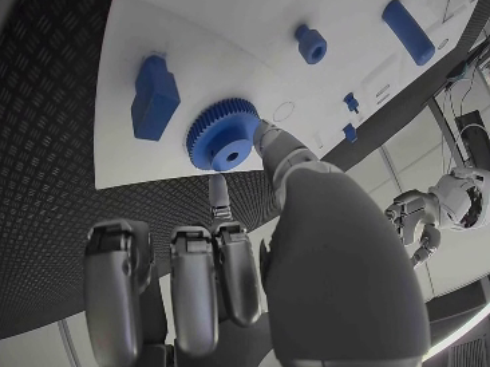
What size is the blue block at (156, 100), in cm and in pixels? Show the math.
Actual size ≈ 3.2 cm
Opposite edges: (150, 139), (163, 57)
Size in pixels = √((163 - 150)² + (139 - 57)²) = 83 px
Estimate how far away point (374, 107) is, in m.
0.27
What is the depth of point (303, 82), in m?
0.14
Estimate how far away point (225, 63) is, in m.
0.09
